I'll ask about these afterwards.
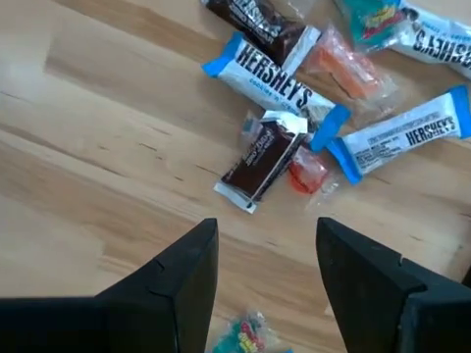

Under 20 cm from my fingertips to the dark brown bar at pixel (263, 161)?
yes
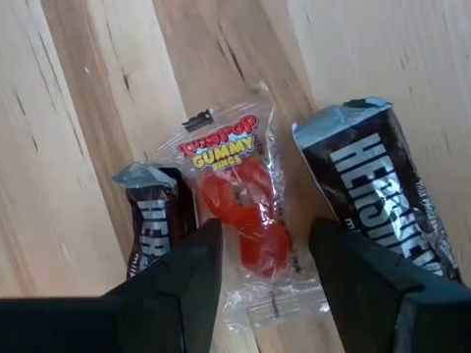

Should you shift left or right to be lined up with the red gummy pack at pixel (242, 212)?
left
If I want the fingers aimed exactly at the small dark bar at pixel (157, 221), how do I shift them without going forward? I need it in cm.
left 3.7 cm, up 0.8 cm
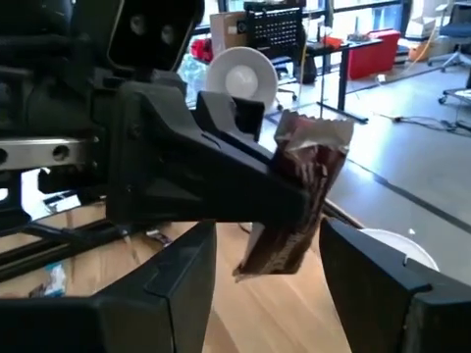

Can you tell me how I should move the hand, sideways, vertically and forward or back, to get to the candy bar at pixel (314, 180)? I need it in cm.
right 1.6 cm, up 1.3 cm, forward 1.3 cm
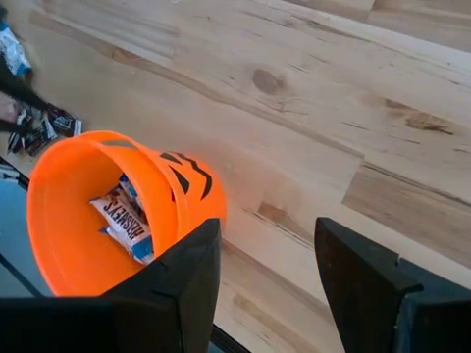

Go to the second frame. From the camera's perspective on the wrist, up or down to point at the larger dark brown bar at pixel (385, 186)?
up
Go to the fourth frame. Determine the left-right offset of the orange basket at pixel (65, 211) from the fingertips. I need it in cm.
left 17.2 cm
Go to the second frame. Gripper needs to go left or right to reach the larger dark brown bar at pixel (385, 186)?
right
